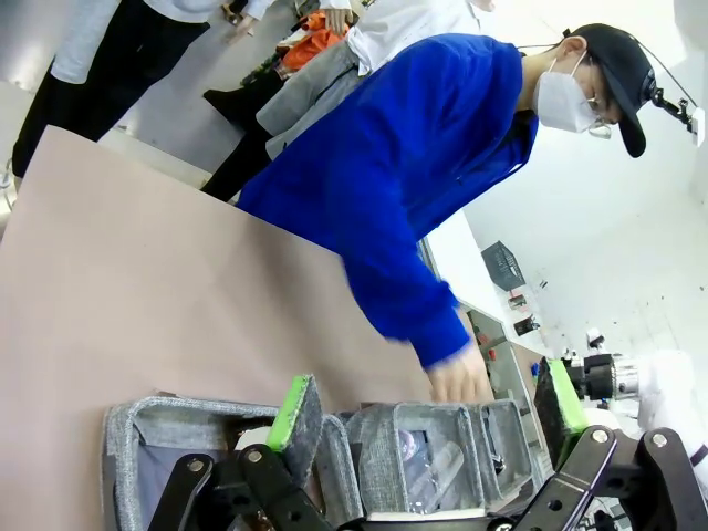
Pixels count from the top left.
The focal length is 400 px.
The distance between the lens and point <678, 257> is 182.1 centimetres.
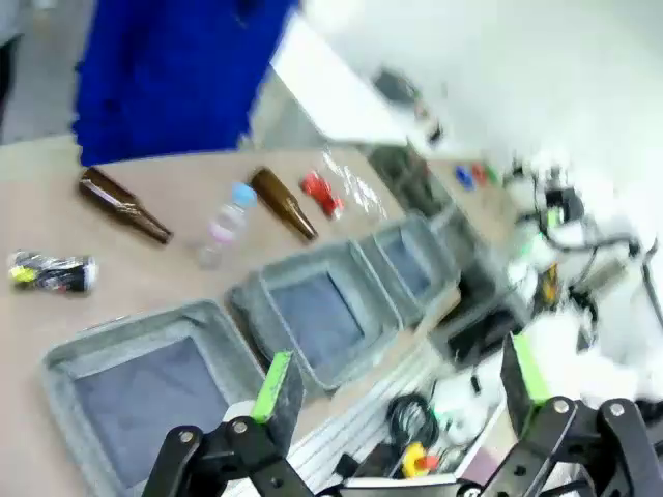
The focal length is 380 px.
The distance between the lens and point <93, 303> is 45.1 centimetres.
